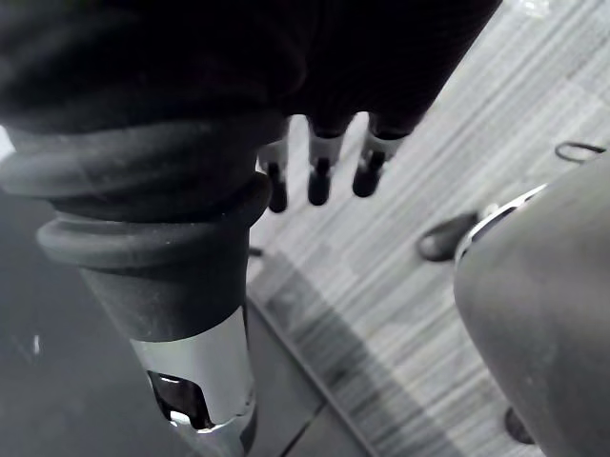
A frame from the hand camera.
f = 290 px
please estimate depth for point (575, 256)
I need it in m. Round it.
Approximately 0.11 m.

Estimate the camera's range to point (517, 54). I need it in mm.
Approximately 497 mm.

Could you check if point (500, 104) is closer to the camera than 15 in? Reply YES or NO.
NO.

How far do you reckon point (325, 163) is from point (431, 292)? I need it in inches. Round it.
Approximately 19 in.

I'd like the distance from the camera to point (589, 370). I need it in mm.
Approximately 101 mm.

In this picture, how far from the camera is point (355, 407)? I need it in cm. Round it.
Approximately 61 cm.

